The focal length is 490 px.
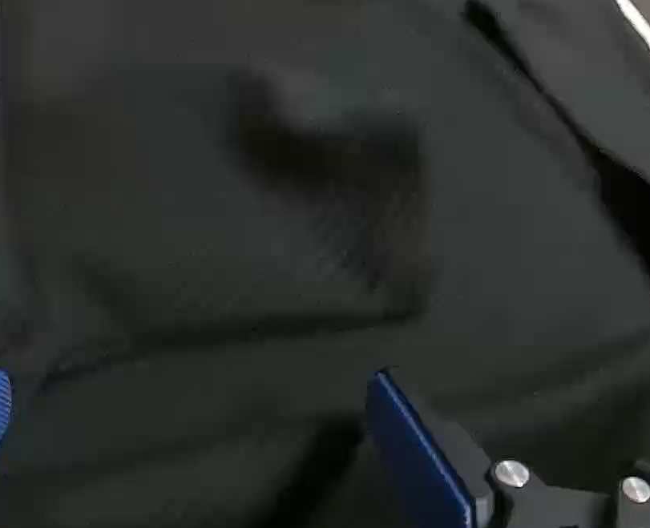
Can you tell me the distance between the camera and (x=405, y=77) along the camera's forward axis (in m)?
0.238

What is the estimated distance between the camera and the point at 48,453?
12.8cm

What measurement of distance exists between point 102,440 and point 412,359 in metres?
0.106

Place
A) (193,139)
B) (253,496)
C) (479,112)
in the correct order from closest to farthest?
(253,496)
(193,139)
(479,112)

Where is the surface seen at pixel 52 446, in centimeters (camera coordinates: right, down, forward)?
(-8.1, 5.9, 12.9)

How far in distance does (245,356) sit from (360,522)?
0.067m

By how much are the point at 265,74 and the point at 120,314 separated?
0.129 metres

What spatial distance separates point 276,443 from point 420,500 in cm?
6.4

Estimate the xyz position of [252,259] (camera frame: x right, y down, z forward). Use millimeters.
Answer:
(-25, -1, 170)

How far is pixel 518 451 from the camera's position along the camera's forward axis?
0.162 meters

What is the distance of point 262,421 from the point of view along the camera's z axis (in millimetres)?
149

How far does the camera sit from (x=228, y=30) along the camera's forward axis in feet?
0.729

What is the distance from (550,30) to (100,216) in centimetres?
30.3

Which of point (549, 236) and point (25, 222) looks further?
point (549, 236)

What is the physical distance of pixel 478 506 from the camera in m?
0.076

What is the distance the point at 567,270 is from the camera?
0.211 meters

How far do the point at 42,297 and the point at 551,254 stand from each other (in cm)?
21.0

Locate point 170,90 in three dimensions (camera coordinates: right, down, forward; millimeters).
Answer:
(-64, -75, 196)

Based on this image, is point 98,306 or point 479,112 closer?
point 98,306

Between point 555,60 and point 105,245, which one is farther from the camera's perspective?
point 555,60

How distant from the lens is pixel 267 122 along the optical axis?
0.200 metres

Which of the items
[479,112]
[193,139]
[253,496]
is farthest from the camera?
[479,112]

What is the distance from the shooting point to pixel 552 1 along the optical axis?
286mm
